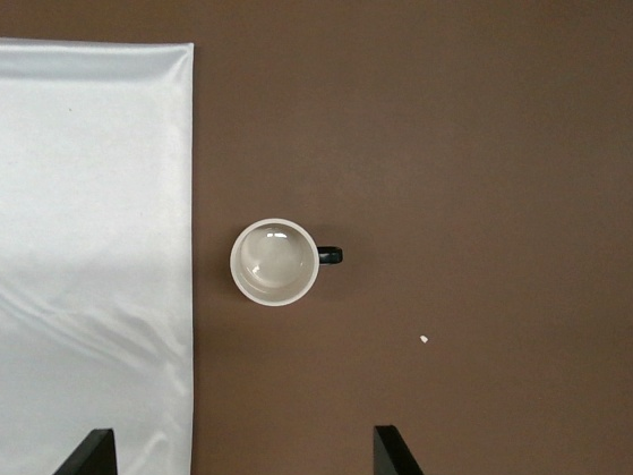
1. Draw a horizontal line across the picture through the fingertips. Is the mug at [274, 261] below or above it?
Above.
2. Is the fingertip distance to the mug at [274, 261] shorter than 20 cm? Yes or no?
No.
